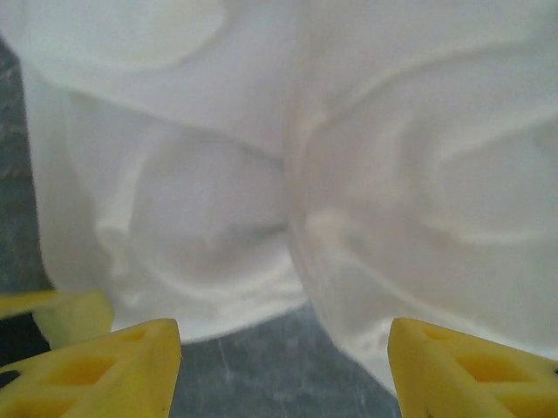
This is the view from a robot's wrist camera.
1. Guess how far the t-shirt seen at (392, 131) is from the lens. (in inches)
Around 4.7 inches
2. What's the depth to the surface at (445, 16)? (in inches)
Around 4.2 inches
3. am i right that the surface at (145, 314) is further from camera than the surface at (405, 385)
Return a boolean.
True
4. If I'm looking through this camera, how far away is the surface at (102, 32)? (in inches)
Around 5.3 inches
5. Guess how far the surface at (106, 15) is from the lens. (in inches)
Around 5.2 inches
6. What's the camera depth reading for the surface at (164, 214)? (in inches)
Around 5.8 inches
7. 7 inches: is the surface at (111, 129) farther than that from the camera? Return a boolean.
False
